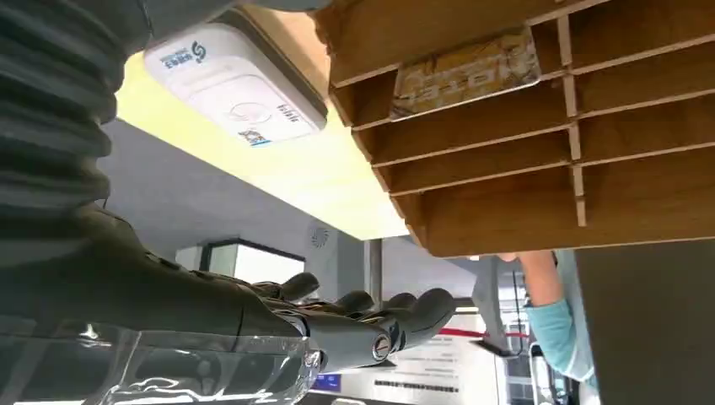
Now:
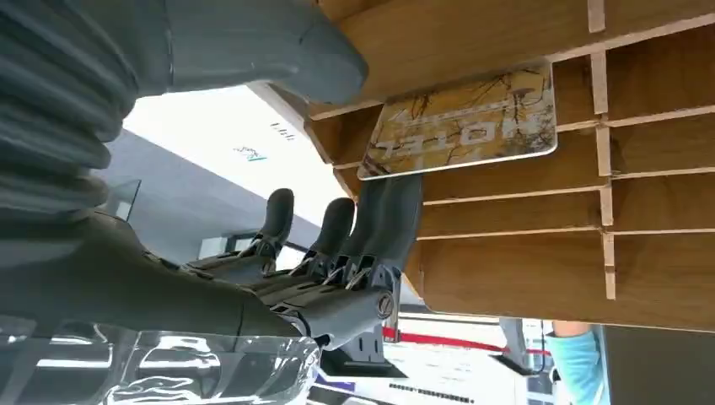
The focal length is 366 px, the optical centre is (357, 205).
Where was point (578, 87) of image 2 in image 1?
[548, 47]
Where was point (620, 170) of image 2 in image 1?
[583, 111]
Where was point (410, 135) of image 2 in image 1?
[427, 86]
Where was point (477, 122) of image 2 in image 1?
[479, 71]
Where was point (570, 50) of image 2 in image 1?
[542, 15]
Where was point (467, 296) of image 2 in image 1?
[465, 241]
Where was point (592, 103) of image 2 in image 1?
[560, 57]
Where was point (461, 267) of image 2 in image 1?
[457, 217]
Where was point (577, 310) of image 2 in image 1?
[555, 241]
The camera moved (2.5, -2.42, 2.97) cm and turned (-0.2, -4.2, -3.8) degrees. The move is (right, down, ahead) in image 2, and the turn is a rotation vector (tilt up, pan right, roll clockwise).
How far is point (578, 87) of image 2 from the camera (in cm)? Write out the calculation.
Same point in image 1: (548, 47)
Lens distortion: small
With the camera's turn undone = (548, 47) rotated by (0.2, 4.2, 3.8) degrees = (595, 53)
Disparity in y = 53 − 87 = -34 px
Pixels from centre = 53 − 205 = -152 px
Depth = (focal length × move down − pixels from centre × move ahead) ÷ disparity = (366 × (-2.42) − (-152) × 2.97) ÷ (-34) = (-885.72 − (-451.44)) ÷ (-34) = -434.28 ÷ (-34) = 12.8 cm
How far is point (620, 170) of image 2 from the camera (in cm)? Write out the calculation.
Same point in image 1: (583, 111)
Lens distortion: small
With the camera's turn undone = (583, 111) rotated by (0.2, 4.2, 3.8) degrees = (628, 122)
Disparity in y = 122 − 170 = -48 px
Pixels from centre = 122 − 205 = -83 px
Depth = (focal length × move down − pixels from centre × move ahead) ÷ disparity = (366 × (-2.42) − (-83) × 2.97) ÷ (-48) = (-885.72 − (-246.51)) ÷ (-48) = -639.21 ÷ (-48) = 13.3 cm
